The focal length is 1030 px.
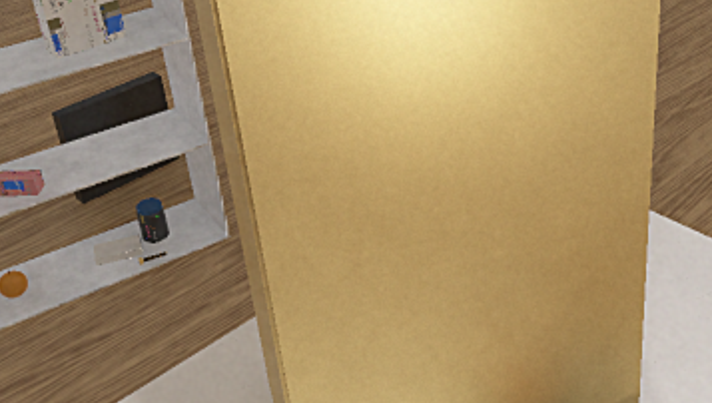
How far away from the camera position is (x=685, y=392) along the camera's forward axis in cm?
111.7

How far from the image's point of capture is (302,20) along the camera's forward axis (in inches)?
26.84

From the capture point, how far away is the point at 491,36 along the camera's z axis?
72.0cm

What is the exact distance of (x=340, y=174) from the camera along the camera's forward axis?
0.753 metres

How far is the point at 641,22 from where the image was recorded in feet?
2.438

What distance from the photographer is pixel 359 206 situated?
2.532 feet

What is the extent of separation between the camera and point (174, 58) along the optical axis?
261.1 cm

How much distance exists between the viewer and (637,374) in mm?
949
